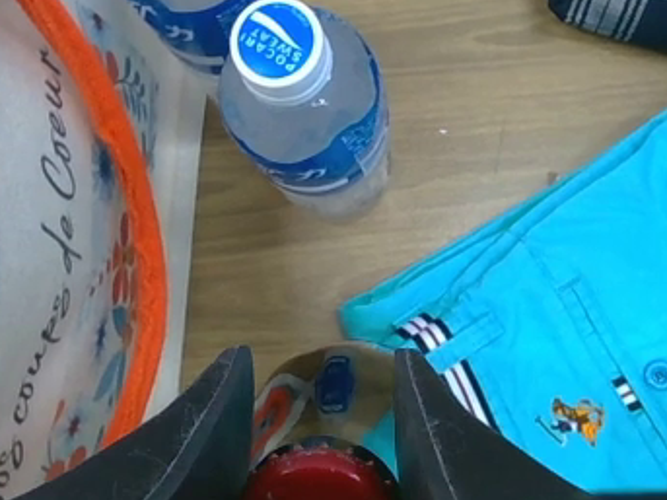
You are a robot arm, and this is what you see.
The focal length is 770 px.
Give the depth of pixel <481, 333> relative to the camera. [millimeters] roughly 393 mm
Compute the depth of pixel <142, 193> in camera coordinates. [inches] roughly 12.5 in
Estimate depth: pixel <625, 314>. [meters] roughly 0.394 m
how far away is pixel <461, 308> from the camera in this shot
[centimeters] roughly 39.9 cm
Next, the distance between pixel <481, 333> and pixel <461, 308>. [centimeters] roughly 1.7 cm
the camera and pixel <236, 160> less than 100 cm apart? yep
